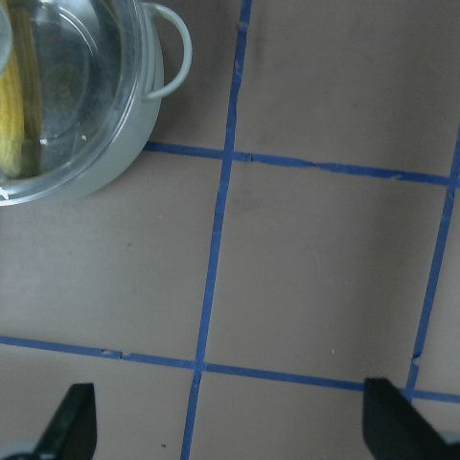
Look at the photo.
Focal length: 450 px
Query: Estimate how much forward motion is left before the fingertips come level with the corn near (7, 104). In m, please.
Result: About 0.25 m.
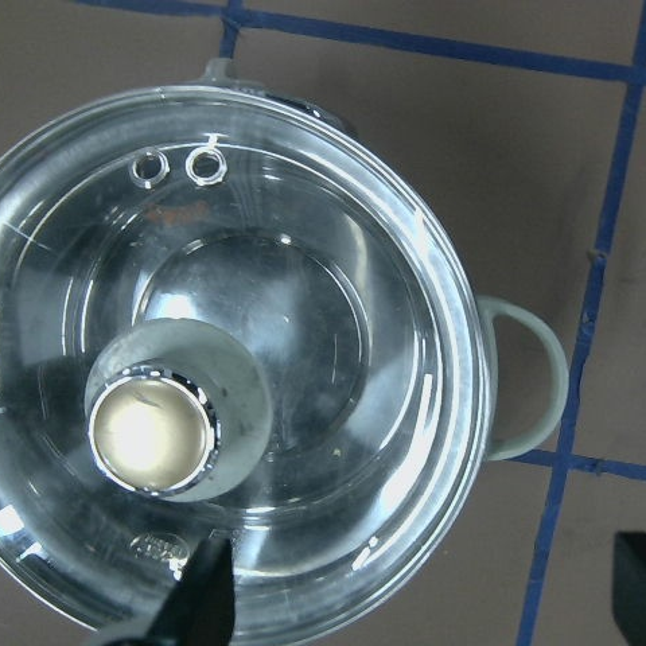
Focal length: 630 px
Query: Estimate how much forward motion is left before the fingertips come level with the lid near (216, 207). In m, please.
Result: About 0.17 m.
